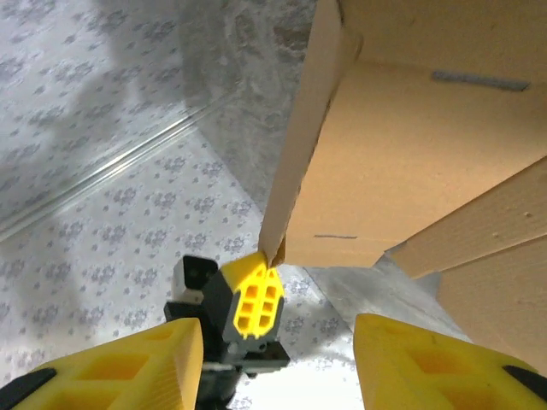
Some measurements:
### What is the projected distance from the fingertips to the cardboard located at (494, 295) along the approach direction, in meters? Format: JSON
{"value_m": 0.133}

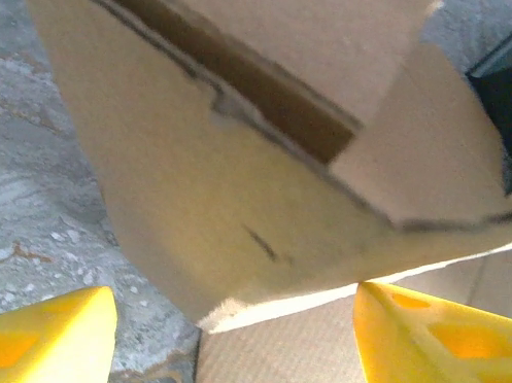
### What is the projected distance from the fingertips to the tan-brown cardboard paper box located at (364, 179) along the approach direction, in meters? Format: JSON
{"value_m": 0.128}

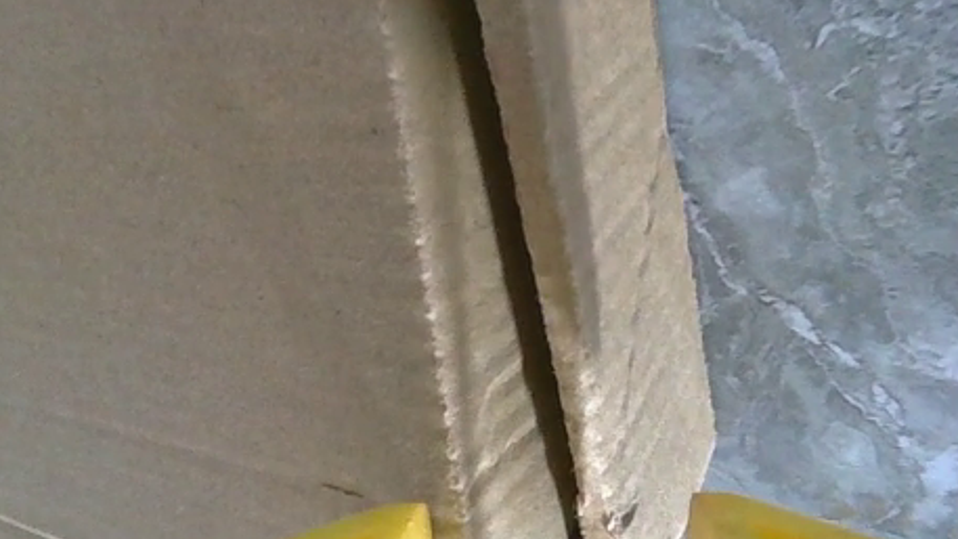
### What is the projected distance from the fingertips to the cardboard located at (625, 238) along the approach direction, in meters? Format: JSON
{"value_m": 0.024}

